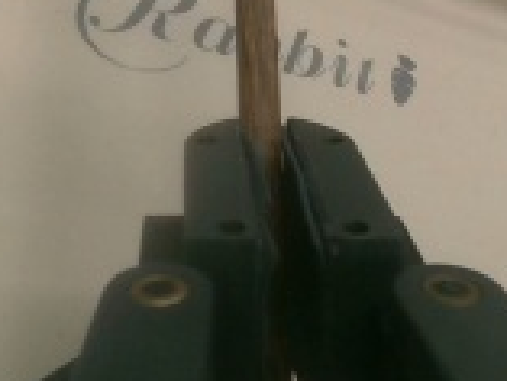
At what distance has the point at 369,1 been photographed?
215mm

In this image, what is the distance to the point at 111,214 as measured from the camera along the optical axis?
0.466ft

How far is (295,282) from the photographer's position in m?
0.086

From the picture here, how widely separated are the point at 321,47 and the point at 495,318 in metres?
0.138

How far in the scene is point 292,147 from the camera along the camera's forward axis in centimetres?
9.7

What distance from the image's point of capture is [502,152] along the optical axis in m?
0.214

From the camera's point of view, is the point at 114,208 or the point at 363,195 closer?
the point at 363,195

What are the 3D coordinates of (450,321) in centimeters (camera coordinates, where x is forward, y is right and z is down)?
(6.7, 1.8, 1.2)

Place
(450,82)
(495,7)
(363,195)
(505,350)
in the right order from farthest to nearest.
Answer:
(495,7) → (450,82) → (363,195) → (505,350)

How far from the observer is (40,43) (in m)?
0.150

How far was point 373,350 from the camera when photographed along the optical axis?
7.9 cm

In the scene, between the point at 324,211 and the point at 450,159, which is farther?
the point at 450,159

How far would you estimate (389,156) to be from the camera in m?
0.190

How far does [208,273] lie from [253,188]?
1.5 cm

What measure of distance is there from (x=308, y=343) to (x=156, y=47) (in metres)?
0.103

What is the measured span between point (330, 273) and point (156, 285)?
0.019 metres

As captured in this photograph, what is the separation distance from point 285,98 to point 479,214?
6.4 centimetres

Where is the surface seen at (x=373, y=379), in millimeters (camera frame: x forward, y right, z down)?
(80, 13, 20)

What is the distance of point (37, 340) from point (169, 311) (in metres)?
0.067

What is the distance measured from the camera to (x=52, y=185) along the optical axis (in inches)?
5.44

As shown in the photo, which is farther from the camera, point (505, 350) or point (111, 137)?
point (111, 137)

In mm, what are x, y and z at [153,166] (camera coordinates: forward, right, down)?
(152, -22, -5)

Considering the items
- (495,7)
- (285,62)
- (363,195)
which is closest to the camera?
(363,195)
